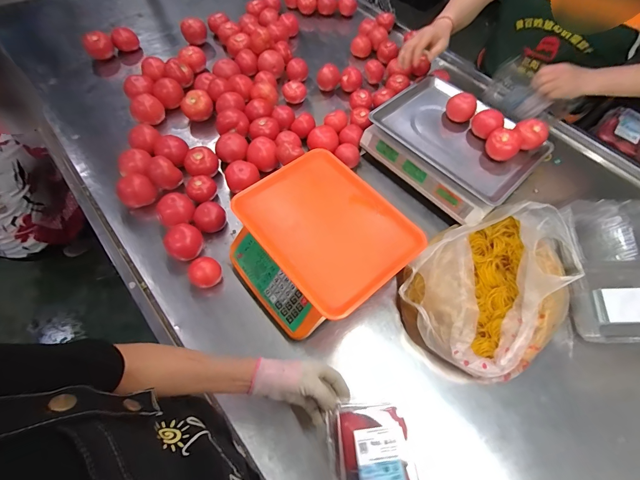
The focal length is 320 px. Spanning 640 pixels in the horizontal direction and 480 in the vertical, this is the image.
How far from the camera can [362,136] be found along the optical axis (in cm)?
75.3

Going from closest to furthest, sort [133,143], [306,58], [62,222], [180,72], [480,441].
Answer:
[480,441] < [133,143] < [180,72] < [306,58] < [62,222]

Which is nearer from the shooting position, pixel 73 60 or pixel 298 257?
pixel 298 257

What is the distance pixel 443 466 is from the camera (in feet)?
1.62

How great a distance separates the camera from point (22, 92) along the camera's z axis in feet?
3.83

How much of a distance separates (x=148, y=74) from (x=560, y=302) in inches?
44.08

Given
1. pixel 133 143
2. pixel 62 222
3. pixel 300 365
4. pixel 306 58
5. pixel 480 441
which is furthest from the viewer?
pixel 62 222

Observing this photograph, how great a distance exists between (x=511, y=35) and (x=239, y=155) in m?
0.74

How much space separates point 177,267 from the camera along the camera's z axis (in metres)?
0.65

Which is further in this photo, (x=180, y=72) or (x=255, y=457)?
(x=180, y=72)

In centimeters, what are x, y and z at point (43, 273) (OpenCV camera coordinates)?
(-136.7, 16.6, 157.6)

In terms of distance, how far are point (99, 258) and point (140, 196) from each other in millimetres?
1135

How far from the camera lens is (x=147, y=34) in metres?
1.07

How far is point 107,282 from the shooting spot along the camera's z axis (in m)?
1.53

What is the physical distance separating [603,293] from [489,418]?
325 mm

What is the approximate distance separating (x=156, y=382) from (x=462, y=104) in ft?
2.51

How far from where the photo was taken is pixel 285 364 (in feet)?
1.52

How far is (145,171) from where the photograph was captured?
0.71m

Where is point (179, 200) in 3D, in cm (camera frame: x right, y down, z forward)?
(-29.4, -8.3, 66.8)

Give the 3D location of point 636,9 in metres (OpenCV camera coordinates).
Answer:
(0.635, -0.463, 0.640)

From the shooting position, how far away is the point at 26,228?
1.22m

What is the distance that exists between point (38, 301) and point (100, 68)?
47.06 inches

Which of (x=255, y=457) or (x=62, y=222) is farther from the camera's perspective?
(x=62, y=222)
